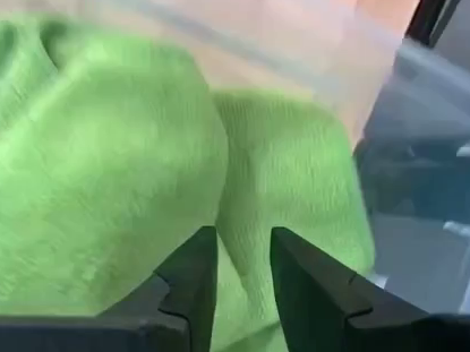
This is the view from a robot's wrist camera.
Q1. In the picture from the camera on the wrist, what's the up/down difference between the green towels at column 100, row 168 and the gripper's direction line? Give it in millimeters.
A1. Up: 20 millimeters

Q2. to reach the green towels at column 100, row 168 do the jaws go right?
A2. No

